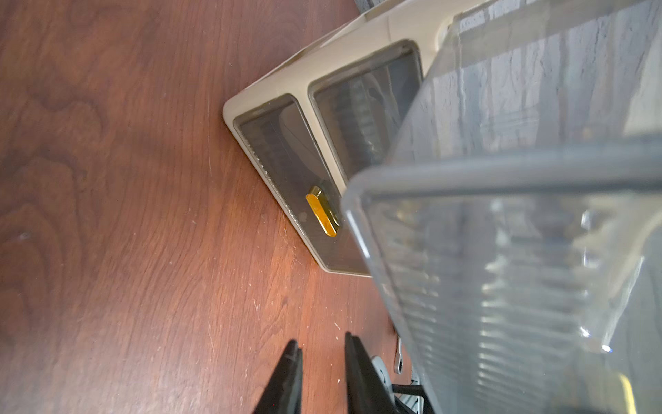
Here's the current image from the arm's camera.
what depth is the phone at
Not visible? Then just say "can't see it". can't see it
